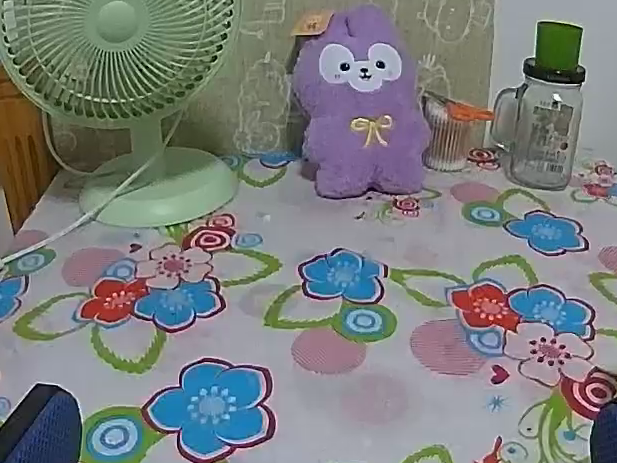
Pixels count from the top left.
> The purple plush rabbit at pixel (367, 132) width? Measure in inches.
Approximately 4.9 in.
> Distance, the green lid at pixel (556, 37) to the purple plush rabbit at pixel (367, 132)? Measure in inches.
I get 9.2 in.
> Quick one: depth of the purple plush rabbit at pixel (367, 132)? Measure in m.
Its depth is about 0.637 m.
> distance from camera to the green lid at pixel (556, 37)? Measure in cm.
Looks like 62.0 cm.
